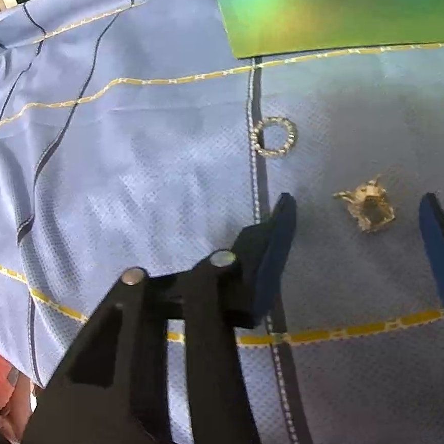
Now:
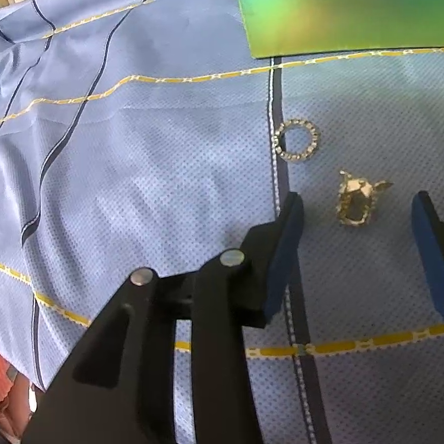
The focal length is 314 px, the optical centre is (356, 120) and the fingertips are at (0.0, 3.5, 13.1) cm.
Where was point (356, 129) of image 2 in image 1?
[333, 126]
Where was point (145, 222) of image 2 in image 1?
[133, 218]
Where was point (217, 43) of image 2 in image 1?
[204, 44]
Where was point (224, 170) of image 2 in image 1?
[206, 166]
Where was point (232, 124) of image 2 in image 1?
[214, 122]
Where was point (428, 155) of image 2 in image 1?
[405, 150]
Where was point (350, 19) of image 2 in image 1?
[332, 18]
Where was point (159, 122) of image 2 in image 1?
[146, 122]
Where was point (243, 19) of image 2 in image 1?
[224, 20]
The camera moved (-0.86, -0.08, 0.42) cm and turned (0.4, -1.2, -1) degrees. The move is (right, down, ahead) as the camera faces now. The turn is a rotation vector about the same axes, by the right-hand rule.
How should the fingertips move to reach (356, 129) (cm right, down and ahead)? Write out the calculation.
In image 1: (333, 126)
Lens distortion: small
With the camera's turn undone = (333, 126) rotated by (-0.4, 1.2, 1) degrees = (339, 128)
Shift in x = 339 - 356 = -17 px
Pixels from centre = 339 - 356 = -17 px
Depth = (focal length * move right - pixels from centre * move ahead) / shift = (314 * (-0.86) - (-17) * 0.42) / (-17) = (-270.04 - (-7.14)) / (-17) = -262.9 / (-17) = 15.5 cm
Right of the camera = (x - centre x) * depth / focal length = (356 - 356) * 15.5 / 314 = 0.0 cm
Down from the camera = (y - centre y) * depth / focal length = (129 - 120) * 15.5 / 314 = 0.4 cm
From the fingertips = (right, down, depth) - fingertips = (0.0, 0.4, 15.5) - (0.0, 3.5, 13.1) = (0.0, -3.1, 2.4) cm
Between the fingers? no
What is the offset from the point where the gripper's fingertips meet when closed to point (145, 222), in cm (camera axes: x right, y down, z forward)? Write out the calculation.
In image 1: (133, 218)
Lens distortion: too large to triangulate
Depth by eye ~ 11.8 cm
Right of the camera ~ -10.0 cm
Down from the camera ~ 4.8 cm
From the fingertips = (right, down, depth) - fingertips = (-10.0, 4.8, 11.8) - (0.0, 3.5, 13.1) = (-10.0, 1.3, -1.3) cm
Between the fingers? no
